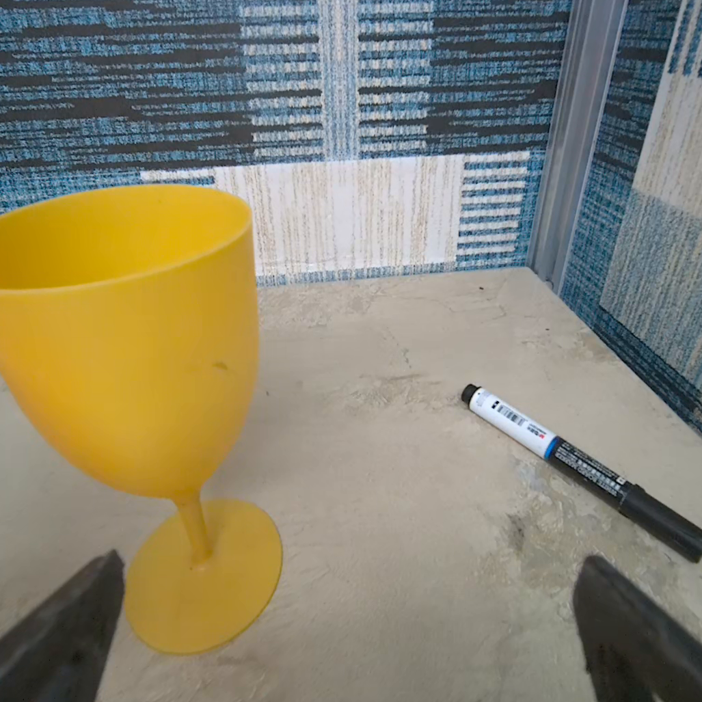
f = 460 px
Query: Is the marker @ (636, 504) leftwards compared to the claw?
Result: No
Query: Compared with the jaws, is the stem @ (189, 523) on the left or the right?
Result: I'd say left.
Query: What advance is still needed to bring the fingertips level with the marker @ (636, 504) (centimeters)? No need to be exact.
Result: Roughly 11cm.
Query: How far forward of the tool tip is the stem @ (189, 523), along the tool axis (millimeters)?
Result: The stem @ (189, 523) is 82mm ahead.
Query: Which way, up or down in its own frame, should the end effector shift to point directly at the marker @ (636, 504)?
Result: Move down.
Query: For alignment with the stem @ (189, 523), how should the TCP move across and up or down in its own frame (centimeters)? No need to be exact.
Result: Shift 7cm to the left and 7cm down.
